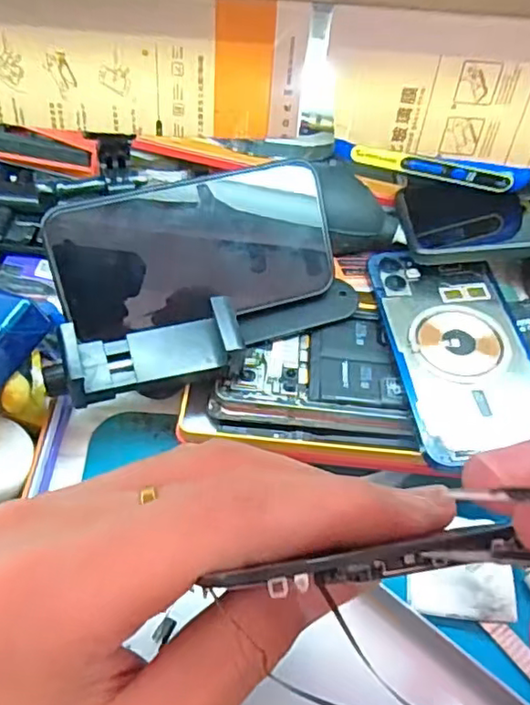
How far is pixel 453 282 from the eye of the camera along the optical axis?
1.149 ft

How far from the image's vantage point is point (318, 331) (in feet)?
1.107

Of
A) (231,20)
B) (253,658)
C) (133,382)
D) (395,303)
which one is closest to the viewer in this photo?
(253,658)

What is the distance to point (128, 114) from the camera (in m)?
0.221

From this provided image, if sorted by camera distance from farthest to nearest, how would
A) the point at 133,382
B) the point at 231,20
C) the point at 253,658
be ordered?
the point at 133,382
the point at 231,20
the point at 253,658

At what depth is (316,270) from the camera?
336mm

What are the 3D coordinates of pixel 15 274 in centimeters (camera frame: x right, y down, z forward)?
(-14.7, -4.5, 35.3)

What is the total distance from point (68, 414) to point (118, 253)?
0.087 m

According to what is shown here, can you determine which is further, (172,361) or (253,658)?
(172,361)

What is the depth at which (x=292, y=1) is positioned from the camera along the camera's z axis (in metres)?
0.200

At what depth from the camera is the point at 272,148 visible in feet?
1.216

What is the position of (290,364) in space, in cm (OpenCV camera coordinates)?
(1.3, 0.7, 32.1)

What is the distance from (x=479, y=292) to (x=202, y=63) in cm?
20.5

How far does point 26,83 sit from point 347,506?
18.6cm

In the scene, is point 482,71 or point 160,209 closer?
point 482,71

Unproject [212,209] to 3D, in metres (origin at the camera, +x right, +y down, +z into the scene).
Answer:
(-0.028, -0.073, 0.316)

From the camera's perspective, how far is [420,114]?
0.723 ft

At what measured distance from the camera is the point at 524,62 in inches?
8.19

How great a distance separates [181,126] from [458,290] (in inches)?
7.49

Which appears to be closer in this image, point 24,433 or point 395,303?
point 24,433

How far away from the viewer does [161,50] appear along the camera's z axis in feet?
0.688

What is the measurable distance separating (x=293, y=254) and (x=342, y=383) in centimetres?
7.6

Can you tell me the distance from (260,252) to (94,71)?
134 millimetres
